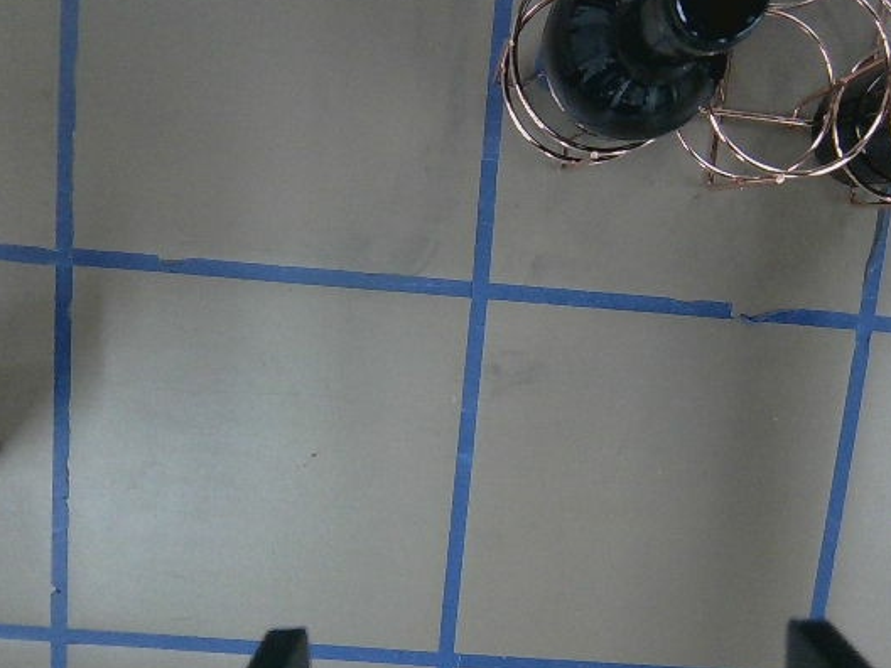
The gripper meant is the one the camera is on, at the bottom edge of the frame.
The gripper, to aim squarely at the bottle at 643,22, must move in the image up.
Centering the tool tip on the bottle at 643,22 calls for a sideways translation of 4 cm right.
